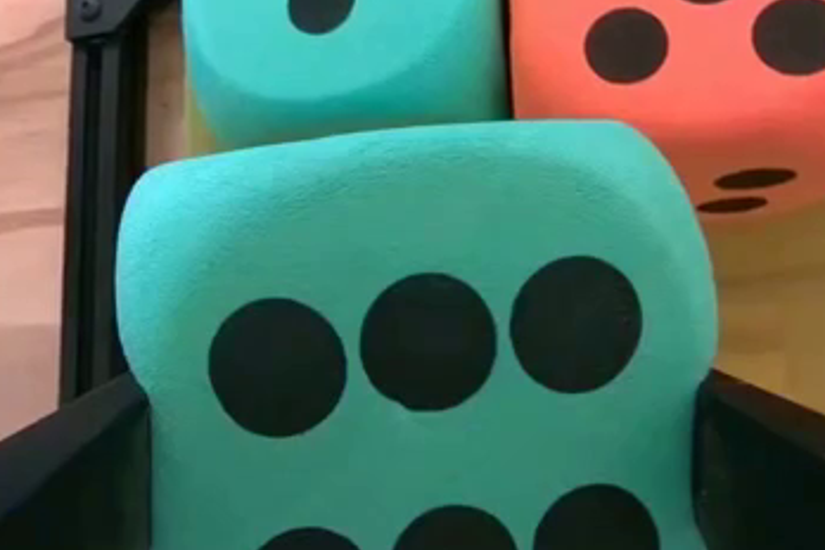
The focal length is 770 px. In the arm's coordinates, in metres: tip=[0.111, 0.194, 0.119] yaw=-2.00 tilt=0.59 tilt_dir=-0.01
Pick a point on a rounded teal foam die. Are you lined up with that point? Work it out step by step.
Rounded teal foam die: pixel (416, 465)
Going straight down, the gripper lands at: (426, 391)
Error right in the picture ~ 0.001 m
Error up in the picture ~ -0.009 m
Picture right, in the arm's axes = (cos(yaw), sin(yaw)) = (cos(-2.00), sin(-2.00)) = (-0.416, -0.909)
Picture up, in the arm's axes = (-sin(yaw), cos(yaw)) = (0.909, -0.416)
Move = error right * picture right + error up * picture up = 0.001 * (-0.416, -0.909) + (-0.009) * (0.909, -0.416) = (-0.009, 0.003) m
New position = tip + move = (0.111, 0.194) + (-0.009, 0.003) = (0.102, 0.197) m
Length of the move = sqrt((-0.009)**2 + 0.003**2) = 0.009 m
Lined up (within 0.02 m)? 0.009 < 0.02, so yes
